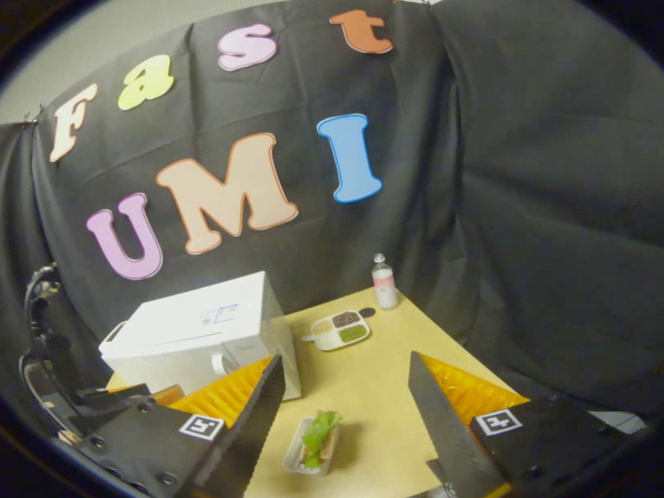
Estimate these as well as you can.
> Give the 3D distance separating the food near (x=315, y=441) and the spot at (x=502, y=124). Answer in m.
about 1.007 m
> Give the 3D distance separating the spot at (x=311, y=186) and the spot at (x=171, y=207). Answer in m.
about 0.430 m
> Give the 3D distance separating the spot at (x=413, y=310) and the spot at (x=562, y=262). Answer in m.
about 0.514 m
